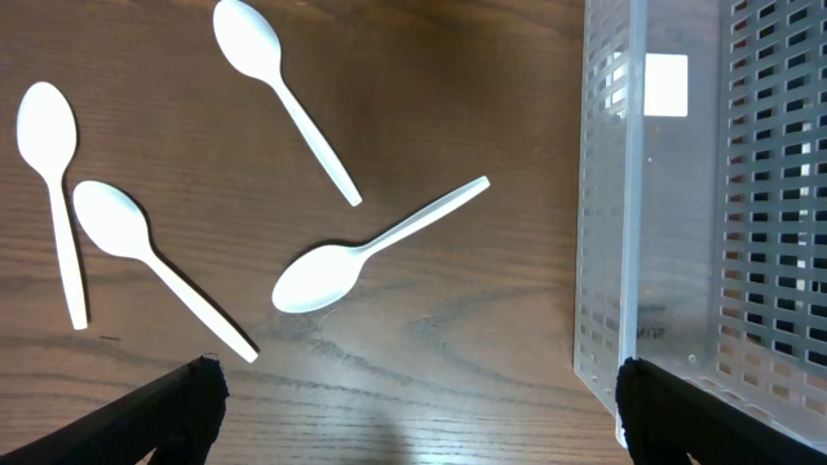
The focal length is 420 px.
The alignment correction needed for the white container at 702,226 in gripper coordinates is 8.3 inches to the right and 2.3 inches down.
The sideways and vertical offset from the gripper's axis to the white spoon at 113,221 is 8.2 inches to the left and 1.8 inches down.
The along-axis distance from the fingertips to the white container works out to 8.2 inches.
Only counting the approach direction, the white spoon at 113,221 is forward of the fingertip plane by 7.4 inches.
